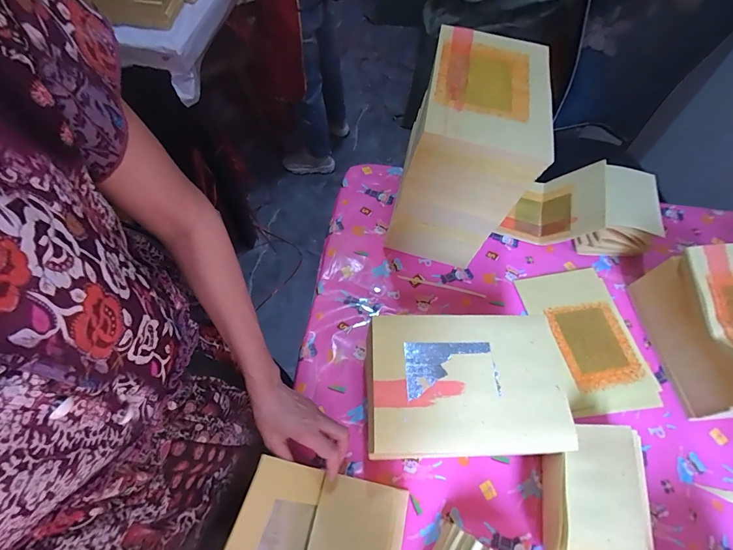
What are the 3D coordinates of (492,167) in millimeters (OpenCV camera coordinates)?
(162, -138, 490)

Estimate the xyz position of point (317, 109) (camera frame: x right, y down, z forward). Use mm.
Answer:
(-200, -674, 1542)

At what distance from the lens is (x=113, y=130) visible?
0.263 m

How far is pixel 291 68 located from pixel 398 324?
4.281 ft

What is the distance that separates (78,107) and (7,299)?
130 mm

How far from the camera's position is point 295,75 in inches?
56.75

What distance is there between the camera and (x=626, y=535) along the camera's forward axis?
0.442 metres

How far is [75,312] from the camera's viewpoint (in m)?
0.198

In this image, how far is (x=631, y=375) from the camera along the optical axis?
609mm

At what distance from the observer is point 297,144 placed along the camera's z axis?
1695 millimetres

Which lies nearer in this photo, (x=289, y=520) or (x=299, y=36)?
(x=289, y=520)

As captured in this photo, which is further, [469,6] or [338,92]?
[338,92]

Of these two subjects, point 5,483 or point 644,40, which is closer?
point 5,483

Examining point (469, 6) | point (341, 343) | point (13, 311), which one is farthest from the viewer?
point (469, 6)

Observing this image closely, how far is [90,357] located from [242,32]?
5.243ft

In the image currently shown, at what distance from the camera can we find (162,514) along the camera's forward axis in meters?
0.375

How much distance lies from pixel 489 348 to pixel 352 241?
343 millimetres

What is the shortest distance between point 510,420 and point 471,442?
0.180 feet

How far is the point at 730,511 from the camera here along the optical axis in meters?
0.525

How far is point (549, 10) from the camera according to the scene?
124.3 cm

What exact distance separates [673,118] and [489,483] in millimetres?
1356

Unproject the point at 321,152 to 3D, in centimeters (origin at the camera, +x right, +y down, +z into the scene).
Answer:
(-20.0, -54.9, 169.6)

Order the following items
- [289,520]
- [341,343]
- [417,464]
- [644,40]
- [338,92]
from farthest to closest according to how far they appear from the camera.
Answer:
[338,92], [644,40], [341,343], [417,464], [289,520]
